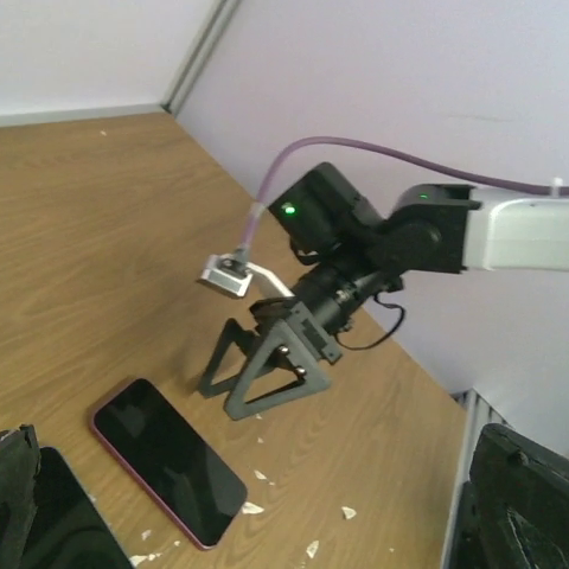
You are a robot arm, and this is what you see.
the phone at 138,426 ahead of fingertips along the gripper's pointing direction: 23.4 cm
the phone at 138,426 side relative to gripper (left/right): left
